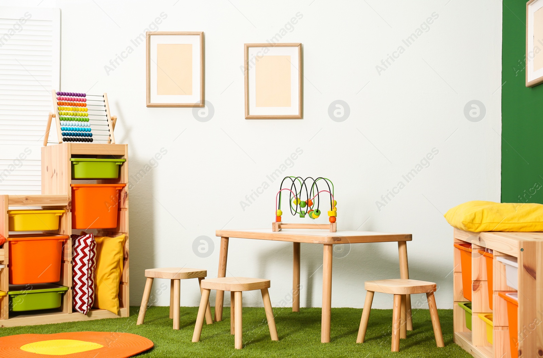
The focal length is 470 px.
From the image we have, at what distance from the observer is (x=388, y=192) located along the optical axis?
3.40 metres

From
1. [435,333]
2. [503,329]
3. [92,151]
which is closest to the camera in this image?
[503,329]

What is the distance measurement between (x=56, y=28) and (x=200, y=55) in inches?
42.3

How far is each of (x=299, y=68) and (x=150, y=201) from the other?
4.78 ft

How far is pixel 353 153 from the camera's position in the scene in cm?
341

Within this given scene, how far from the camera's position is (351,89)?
343 centimetres

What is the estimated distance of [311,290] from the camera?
338cm

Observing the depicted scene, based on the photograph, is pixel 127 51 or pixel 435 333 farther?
pixel 127 51

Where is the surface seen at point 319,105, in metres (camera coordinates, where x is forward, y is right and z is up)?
(3.42, 0.36, 0.54)

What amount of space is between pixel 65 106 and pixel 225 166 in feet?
3.79

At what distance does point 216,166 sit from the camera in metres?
3.43

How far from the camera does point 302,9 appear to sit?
344 centimetres

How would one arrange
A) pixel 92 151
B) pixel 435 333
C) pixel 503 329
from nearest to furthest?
1. pixel 503 329
2. pixel 435 333
3. pixel 92 151

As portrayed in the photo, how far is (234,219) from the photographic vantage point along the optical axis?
342 centimetres

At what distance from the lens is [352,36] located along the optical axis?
3.43 metres

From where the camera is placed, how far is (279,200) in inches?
121

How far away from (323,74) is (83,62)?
5.82 feet

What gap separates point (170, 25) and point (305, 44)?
1.00 meters

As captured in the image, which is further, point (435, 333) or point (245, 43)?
point (245, 43)

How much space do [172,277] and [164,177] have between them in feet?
3.12

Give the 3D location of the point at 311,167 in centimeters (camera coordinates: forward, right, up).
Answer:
(341, 29, 8)

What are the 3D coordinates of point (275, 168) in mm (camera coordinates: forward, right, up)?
(3428, 31, 76)

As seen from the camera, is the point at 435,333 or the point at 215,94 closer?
the point at 435,333
